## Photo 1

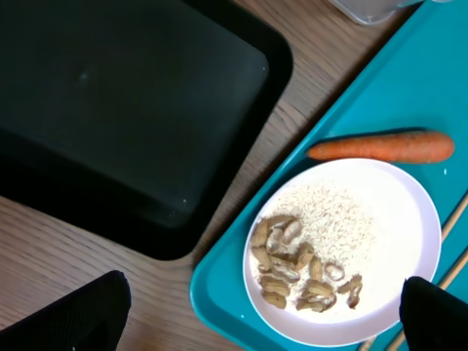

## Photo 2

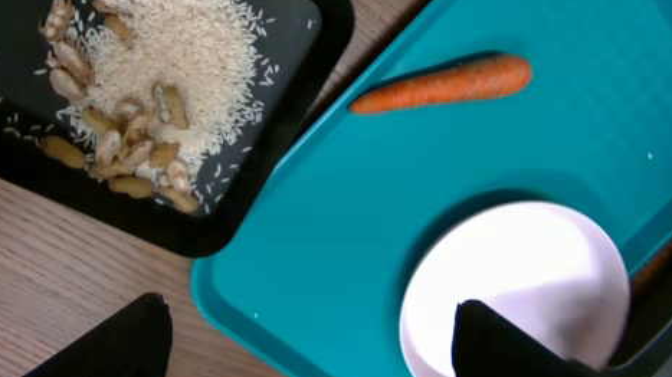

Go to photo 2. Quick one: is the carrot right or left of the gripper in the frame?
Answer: Right.
